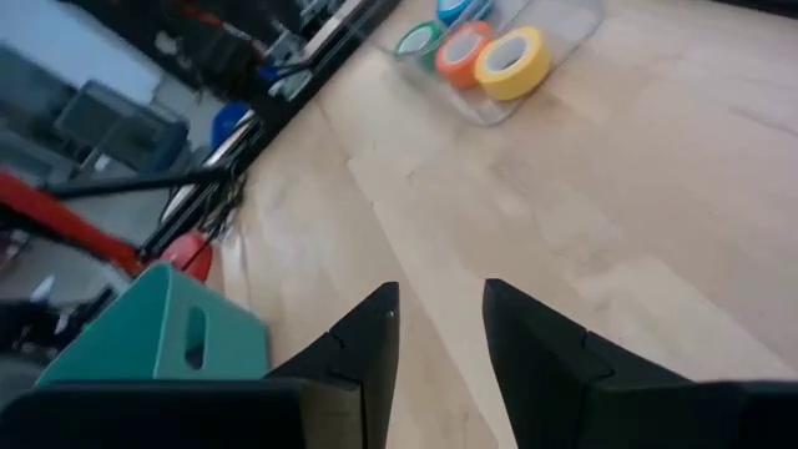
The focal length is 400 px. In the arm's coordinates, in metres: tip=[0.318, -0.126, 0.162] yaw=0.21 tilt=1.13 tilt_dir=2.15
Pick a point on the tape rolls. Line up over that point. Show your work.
Tape rolls: pixel (510, 62)
Going straight down, the gripper lands at: (606, 409)
Error right in the picture ≈ 0.009 m (measured in the arm's xy plane; from this camera angle, the point appears left of the landing spot)
Error up in the picture ≈ 0.275 m
Picture right, in the arm's axes = (cos(yaw), sin(yaw)) = (cos(0.21), sin(0.21)) = (0.978, 0.208)
Picture up, in the arm's axes = (-sin(yaw), cos(yaw)) = (-0.208, 0.978)
Move = error right · picture right + error up · picture up = 0.009 · (0.978, 0.208) + 0.275 · (-0.208, 0.978) = (-0.048, 0.271) m
Goal = tip + move = (0.318, -0.126) + (-0.048, 0.271) = (0.270, 0.145) m
Length of the move = √((-0.048)² + 0.271²) = 0.275 m
Lined up to begin with (within 0.02 m)? 0.275 ≥ 0.02, so no
